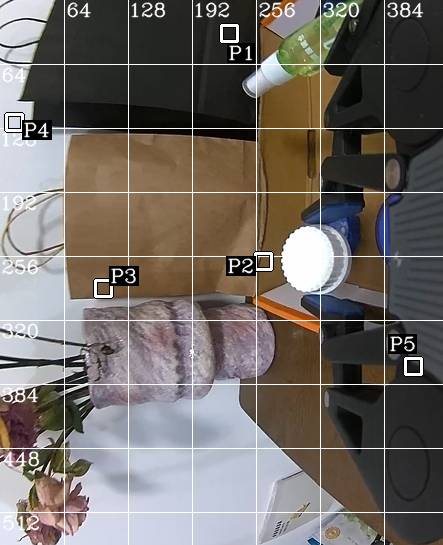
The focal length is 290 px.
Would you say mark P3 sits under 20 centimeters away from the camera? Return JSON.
{"value": false}
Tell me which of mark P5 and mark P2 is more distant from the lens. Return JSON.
{"value": "mark P2"}
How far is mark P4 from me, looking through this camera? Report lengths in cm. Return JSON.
{"value_cm": 28.7}
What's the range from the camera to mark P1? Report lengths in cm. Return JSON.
{"value_cm": 27.2}
